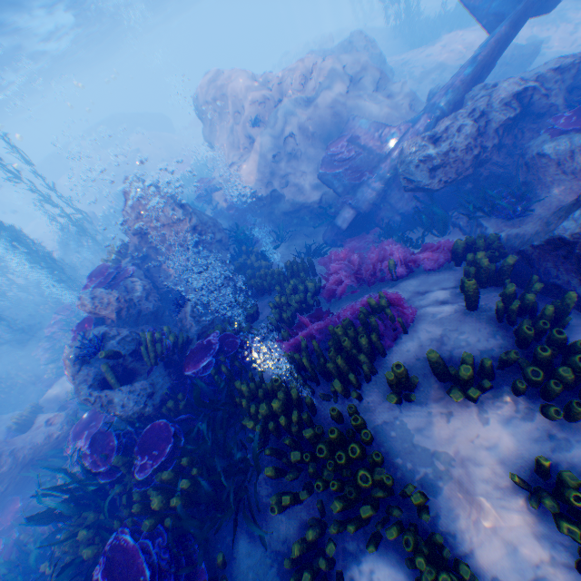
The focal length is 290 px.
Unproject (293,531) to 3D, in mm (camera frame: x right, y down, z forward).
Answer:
(44, 3338, 4023)

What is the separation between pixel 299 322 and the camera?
6602 millimetres

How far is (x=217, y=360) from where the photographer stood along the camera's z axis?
602cm

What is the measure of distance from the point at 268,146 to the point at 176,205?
4.99 metres

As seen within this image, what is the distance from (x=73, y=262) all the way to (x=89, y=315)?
15.9 m

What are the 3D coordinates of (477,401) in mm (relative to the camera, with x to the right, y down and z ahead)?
(2552, 1514, 3955)

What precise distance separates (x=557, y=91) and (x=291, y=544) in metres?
11.4

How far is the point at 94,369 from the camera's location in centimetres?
601

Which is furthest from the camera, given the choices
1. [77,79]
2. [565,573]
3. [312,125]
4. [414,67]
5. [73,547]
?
[77,79]

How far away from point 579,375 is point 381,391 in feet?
7.75

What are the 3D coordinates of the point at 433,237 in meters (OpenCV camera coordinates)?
(4.45, -1.65, 9.04)

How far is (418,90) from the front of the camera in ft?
53.1

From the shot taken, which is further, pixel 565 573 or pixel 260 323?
pixel 260 323

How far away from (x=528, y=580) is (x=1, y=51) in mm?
35541

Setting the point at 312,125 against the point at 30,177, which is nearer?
the point at 312,125

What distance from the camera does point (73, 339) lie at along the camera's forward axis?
25.3ft

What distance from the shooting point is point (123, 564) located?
12.1ft

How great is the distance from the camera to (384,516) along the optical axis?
12.2ft

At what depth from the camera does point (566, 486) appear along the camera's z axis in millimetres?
2918

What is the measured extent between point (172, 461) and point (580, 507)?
17.7 feet

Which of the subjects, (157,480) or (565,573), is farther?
(157,480)

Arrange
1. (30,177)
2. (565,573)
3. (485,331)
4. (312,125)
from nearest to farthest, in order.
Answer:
(565,573) < (485,331) < (312,125) < (30,177)

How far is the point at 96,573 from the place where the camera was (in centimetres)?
385
